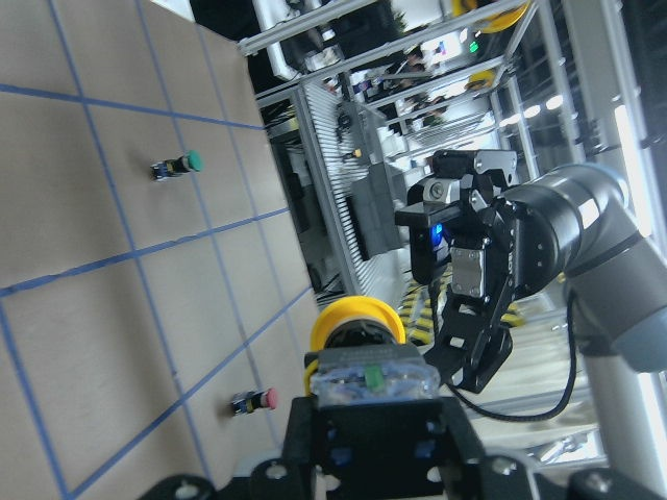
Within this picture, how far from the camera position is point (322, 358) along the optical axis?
0.151 metres

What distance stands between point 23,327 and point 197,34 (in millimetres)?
855

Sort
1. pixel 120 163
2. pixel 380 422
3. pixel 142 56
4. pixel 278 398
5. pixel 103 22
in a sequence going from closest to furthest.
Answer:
pixel 380 422
pixel 120 163
pixel 103 22
pixel 142 56
pixel 278 398

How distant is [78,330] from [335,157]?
5.381ft

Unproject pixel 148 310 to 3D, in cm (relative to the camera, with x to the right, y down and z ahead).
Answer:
(-28.6, 9.0, 73.5)

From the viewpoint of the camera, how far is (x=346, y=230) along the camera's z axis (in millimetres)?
2030

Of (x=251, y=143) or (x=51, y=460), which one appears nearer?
(x=51, y=460)

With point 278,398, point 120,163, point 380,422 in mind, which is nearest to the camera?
point 380,422

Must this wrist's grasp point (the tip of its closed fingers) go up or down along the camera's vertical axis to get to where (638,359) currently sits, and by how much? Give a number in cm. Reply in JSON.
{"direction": "down", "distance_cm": 3.6}

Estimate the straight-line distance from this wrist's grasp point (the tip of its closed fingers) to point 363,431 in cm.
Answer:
3.6

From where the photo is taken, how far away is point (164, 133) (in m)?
0.899

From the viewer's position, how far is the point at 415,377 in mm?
137

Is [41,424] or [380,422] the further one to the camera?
[41,424]

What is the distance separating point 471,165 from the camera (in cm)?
27.0

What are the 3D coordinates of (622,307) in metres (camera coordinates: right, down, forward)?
(0.241, 0.047, 0.406)

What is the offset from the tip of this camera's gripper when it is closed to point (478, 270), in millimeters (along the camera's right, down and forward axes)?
(74, -46, 132)

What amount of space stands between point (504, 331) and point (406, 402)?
208 mm

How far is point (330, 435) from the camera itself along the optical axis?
0.418 ft

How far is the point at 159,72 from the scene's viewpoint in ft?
3.095

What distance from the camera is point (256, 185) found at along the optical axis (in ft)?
4.109

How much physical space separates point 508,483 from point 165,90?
98.8 centimetres

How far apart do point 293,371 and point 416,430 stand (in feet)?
3.591

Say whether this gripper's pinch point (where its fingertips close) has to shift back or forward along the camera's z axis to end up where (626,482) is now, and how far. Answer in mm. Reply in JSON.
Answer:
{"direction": "back", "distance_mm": 57}

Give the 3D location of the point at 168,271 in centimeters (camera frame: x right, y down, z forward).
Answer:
(-28.1, 3.3, 80.8)

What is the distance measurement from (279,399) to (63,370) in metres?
0.570

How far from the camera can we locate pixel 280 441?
3.371ft

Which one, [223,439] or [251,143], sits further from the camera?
[251,143]
